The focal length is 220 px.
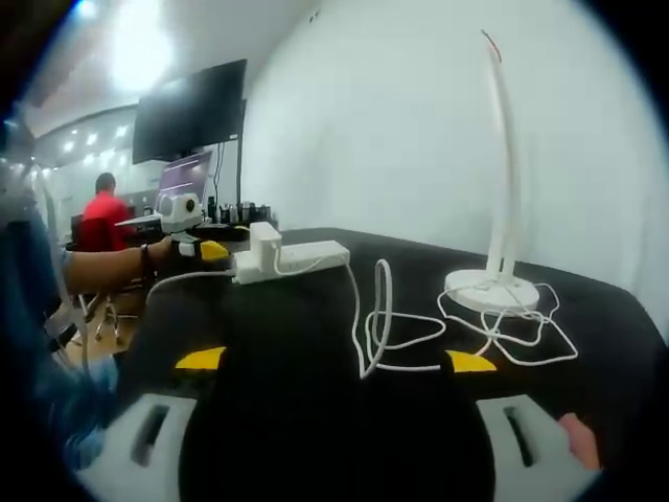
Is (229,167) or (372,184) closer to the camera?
(372,184)

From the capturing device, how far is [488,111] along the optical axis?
0.406 m

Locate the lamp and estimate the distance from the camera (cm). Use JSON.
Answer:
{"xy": [504, 167], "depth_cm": 20.9}

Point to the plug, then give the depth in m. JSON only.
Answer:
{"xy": [263, 238], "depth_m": 0.268}

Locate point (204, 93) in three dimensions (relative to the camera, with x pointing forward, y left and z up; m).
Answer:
(0.587, 0.526, 0.633)

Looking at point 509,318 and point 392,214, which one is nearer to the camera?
point 509,318

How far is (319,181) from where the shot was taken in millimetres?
1079

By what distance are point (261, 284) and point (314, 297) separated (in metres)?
0.088

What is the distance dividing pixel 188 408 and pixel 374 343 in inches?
5.74

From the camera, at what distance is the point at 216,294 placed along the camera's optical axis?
0.259 metres

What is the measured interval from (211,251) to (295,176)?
109.0 cm

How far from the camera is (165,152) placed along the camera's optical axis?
2.156 feet

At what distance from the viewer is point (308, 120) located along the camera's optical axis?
1093 millimetres

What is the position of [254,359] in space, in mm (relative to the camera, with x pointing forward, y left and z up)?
(144, 62, -80)

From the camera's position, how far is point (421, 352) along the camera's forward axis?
0.152 m

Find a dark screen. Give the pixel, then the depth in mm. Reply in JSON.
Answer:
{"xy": [193, 110], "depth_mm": 608}

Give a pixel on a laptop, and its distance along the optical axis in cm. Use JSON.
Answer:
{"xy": [183, 183], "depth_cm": 71.5}

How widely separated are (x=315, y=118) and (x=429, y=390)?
124.9 centimetres

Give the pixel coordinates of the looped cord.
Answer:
(385, 324)

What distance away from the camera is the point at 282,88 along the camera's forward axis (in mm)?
1334

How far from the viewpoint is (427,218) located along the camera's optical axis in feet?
2.103

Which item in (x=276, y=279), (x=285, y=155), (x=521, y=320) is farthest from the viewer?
(x=285, y=155)

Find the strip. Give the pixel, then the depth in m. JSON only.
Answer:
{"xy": [303, 256], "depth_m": 0.349}
